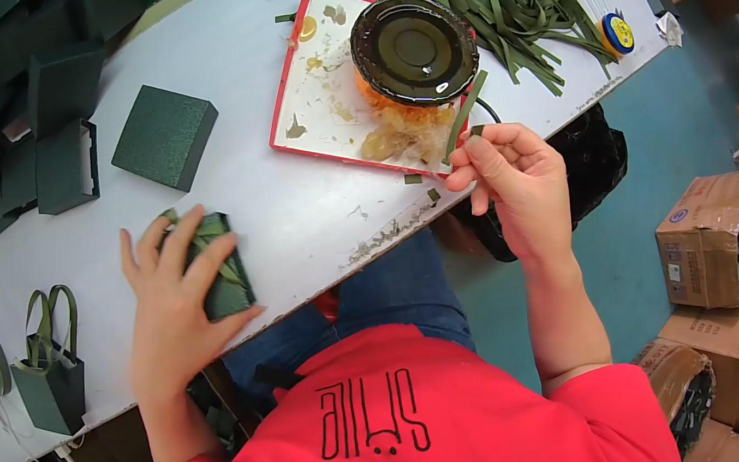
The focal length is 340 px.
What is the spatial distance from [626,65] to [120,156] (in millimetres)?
733

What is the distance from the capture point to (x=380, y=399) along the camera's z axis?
0.250 meters

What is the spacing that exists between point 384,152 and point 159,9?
1.166 feet

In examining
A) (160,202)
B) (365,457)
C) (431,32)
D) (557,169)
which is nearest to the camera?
(365,457)

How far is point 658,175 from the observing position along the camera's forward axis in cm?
121.3

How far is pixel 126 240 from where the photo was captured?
0.257 m

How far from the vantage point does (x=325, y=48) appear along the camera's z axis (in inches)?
12.55

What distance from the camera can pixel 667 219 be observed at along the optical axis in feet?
3.763

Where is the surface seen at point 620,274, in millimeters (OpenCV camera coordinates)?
(1087, 202, 1151)

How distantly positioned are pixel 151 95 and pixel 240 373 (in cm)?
40.3

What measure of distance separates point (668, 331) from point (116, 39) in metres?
2.131

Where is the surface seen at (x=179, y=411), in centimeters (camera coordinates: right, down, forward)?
(-17.4, 16.7, 23.8)

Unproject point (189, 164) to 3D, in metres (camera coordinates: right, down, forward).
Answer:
(-0.179, -0.064, 0.293)

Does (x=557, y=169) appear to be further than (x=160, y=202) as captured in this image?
No

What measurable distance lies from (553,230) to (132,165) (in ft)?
1.269

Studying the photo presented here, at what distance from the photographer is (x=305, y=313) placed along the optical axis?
513 mm

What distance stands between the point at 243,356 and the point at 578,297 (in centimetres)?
44.3

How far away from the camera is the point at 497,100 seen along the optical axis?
1.172ft

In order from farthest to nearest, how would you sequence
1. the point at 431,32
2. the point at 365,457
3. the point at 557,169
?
the point at 431,32 → the point at 557,169 → the point at 365,457

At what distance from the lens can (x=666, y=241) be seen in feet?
3.675

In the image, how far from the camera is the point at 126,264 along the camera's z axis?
0.248m

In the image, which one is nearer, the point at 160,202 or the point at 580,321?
the point at 580,321
